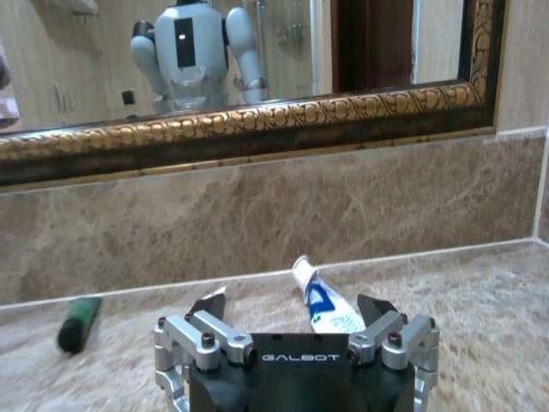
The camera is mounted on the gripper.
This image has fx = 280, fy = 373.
How much distance separates the camera from the point at [128, 235] (inches)?
15.4 inches

Where along the depth axis is the point at [481, 360], counting from the camera (inches)?
9.9 inches

Please tell me the depth of the point at [470, 58] as seen from the camera. I need it in inches.
14.1 inches

What's the distance from my viewpoint to the tube at [324, 302] (inches)?
12.7 inches

Work out how far the point at [482, 87] is from the camera's viewpoint. I need it in inches.
14.4 inches

Would you say the point at [312, 205] lies more than 30 inches from where the camera is? Yes or no?
No

Tell me how far into the scene the point at [262, 317] sits, measured from the camera. I need it in inches.
13.0 inches

